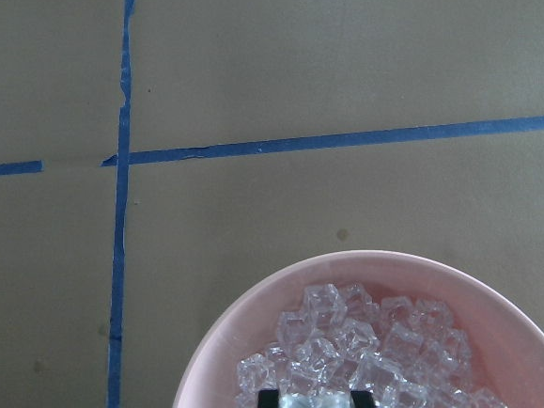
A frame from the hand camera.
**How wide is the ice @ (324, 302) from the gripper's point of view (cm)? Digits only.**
2.3

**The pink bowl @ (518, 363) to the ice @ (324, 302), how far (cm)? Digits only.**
10.7

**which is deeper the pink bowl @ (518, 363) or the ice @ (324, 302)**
ice

